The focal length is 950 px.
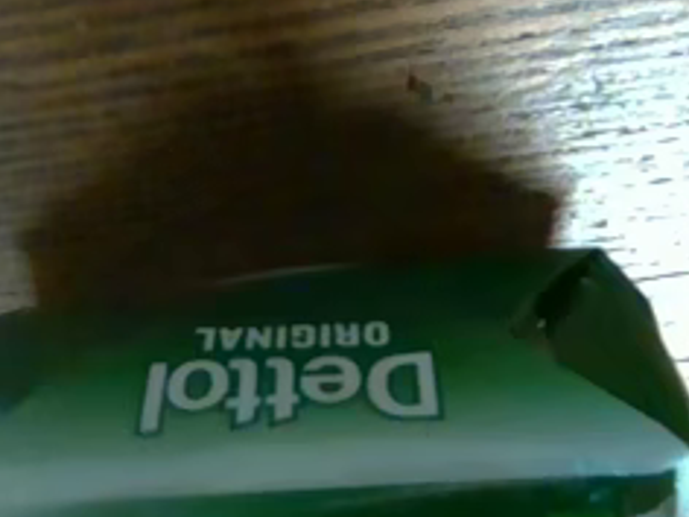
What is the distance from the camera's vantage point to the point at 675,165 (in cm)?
8.0

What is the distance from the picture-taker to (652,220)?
0.273 feet

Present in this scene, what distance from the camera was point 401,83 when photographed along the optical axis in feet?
0.243

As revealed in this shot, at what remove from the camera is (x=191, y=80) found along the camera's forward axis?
72 mm

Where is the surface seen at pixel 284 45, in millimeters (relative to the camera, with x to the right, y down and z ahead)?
(-5, -16, 71)

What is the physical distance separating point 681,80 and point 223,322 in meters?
0.040

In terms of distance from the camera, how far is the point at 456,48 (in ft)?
0.239

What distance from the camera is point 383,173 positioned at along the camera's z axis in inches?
3.09

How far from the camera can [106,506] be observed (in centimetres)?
6.1

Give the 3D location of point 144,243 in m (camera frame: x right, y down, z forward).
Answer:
(-0.017, -0.001, 0.080)

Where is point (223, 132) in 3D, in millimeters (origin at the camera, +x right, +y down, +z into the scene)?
(-10, -10, 75)

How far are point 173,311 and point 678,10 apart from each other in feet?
0.147

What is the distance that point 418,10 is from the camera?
71 mm

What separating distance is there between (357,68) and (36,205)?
1.14 inches

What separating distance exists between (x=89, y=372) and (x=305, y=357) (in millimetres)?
16

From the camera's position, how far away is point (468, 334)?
0.069 meters

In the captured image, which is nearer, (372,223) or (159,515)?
(159,515)

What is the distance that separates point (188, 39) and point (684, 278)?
49 mm
